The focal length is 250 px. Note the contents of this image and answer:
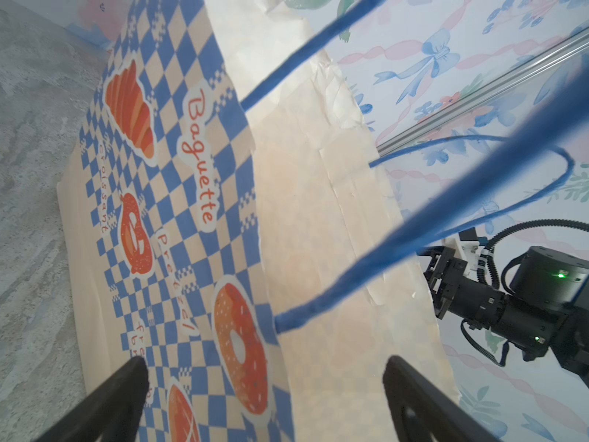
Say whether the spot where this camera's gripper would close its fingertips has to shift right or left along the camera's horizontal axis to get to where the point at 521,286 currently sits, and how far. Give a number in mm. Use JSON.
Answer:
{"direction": "right", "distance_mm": 310}

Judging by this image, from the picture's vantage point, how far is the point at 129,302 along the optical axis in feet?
0.514

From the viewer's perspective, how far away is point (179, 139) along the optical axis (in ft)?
0.339

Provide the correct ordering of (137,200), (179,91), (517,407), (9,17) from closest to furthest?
(179,91), (137,200), (9,17), (517,407)

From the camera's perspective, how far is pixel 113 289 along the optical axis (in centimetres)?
17.1

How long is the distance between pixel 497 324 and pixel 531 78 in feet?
2.364

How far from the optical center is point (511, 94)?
78.3cm

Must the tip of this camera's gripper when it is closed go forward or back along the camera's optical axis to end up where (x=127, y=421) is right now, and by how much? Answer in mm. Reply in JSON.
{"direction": "back", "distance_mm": 19}

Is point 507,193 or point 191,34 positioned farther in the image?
point 507,193

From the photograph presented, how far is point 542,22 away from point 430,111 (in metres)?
0.262

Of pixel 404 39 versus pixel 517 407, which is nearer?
pixel 404 39

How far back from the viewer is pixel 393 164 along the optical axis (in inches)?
37.61

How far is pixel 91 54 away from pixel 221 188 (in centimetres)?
42.0

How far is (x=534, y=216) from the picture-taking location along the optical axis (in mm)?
725

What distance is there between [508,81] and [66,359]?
1.089 m

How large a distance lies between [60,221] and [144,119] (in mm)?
218

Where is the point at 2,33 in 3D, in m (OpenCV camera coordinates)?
(-0.337, -0.203, 0.254)

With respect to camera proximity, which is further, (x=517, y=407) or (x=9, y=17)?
(x=517, y=407)

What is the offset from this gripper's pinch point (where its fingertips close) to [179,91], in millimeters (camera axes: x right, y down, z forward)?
(-38, -102, 4)

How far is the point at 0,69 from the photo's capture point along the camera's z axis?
0.792 feet

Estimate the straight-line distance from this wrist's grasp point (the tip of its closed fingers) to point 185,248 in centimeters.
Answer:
6.0

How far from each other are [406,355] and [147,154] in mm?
269

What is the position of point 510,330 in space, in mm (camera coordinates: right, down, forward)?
(291, 139, 366)

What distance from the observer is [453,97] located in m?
0.800

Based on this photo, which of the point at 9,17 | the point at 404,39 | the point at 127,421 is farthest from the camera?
the point at 404,39

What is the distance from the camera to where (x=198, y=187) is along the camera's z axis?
10.0 cm

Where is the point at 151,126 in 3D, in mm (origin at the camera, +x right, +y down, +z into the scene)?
(-71, -44, 116)
